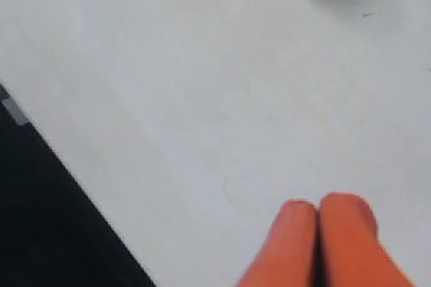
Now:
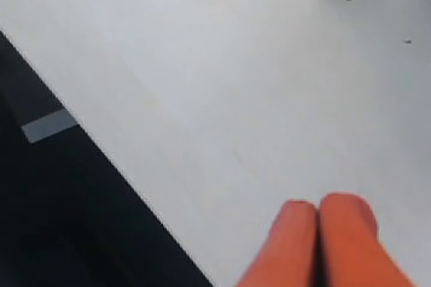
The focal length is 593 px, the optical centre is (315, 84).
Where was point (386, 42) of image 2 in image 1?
[408, 70]
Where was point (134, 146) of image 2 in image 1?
[109, 173]
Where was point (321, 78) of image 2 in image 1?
[328, 109]
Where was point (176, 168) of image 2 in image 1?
[156, 202]
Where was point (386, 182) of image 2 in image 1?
[399, 236]
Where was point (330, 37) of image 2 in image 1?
[340, 60]
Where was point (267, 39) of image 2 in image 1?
[266, 57]
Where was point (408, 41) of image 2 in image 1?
out of view
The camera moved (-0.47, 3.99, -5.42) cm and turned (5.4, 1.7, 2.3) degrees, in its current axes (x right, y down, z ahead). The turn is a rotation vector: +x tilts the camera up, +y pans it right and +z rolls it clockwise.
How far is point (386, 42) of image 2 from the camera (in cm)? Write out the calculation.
Same point in image 1: (408, 70)
Lens distortion: small
With the camera's turn undone = (408, 70) rotated by (-5.4, -1.7, -2.3) degrees = (391, 123)
Disparity in y = 123 - 42 = 81 px
Pixels from centre = 123 - 84 = 39 px
Depth = (focal length · move down - pixels from centre · move ahead) / disparity = (593 · 3.99 - 39 · (-5.42)) / 81 = (2366.07 - (-211.38)) / 81 = 2577.45 / 81 = 31.8 cm
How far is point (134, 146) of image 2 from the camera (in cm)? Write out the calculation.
Same point in image 1: (109, 173)
Lens distortion: small
With the camera's turn undone = (109, 173) rotated by (-5.4, -1.7, -2.3) degrees = (90, 241)
Disparity in y = 241 - 146 = 95 px
Pixels from centre = 241 - 84 = 157 px
Depth = (focal length · move down - pixels from centre · move ahead) / disparity = (593 · 3.99 - 157 · (-5.42)) / 95 = (2366.07 - (-850.94)) / 95 = 3217.01 / 95 = 33.9 cm
